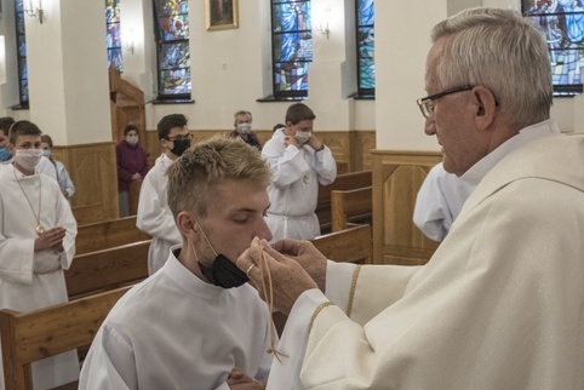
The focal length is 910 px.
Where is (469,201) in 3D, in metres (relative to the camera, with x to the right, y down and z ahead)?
(0.37, 0.01, 1.87)

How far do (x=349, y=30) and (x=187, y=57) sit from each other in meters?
3.84

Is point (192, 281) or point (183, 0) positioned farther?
point (183, 0)

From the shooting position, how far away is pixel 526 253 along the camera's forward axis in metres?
1.69

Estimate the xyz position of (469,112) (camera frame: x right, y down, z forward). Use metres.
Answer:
(0.37, -0.17, 1.92)

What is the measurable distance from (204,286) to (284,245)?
258mm

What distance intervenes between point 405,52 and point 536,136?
6.41 meters

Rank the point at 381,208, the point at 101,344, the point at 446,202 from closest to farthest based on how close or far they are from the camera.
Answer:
the point at 101,344 → the point at 446,202 → the point at 381,208

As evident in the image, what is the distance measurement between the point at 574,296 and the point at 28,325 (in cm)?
329

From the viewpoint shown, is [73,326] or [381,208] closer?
[73,326]

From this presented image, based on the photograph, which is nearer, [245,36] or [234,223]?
[234,223]

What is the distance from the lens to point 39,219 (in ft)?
17.7

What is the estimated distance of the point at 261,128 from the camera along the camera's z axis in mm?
16440

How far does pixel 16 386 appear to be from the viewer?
177 inches

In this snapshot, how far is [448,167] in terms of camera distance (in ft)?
6.59

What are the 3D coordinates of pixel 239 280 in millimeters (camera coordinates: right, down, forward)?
(-140, 226, 2396)

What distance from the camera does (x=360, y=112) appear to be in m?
15.2

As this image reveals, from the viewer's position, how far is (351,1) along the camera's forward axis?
15.2m

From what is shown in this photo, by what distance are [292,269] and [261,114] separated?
14436 mm

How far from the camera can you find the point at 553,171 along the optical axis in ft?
5.92

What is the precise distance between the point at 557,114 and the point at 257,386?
11227mm

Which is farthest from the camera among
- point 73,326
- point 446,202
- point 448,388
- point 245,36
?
point 245,36

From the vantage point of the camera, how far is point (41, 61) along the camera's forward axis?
1113 cm
